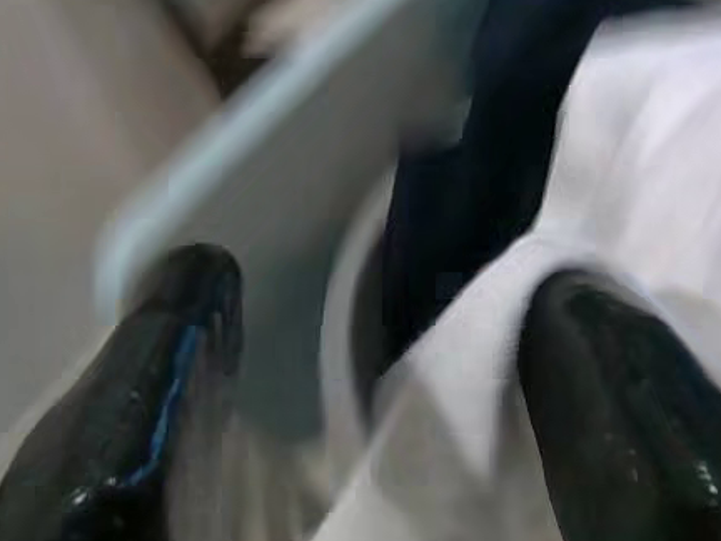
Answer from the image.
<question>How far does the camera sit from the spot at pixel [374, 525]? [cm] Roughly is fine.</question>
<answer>10 cm</answer>
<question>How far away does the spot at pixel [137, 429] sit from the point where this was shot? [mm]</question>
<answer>61 mm</answer>
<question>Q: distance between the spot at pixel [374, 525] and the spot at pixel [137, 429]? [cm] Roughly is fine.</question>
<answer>5 cm</answer>
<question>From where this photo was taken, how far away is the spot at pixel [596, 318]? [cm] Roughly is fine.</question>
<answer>8 cm</answer>
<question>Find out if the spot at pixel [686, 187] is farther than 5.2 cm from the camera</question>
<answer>yes</answer>
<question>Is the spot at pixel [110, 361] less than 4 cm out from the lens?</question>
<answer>no</answer>
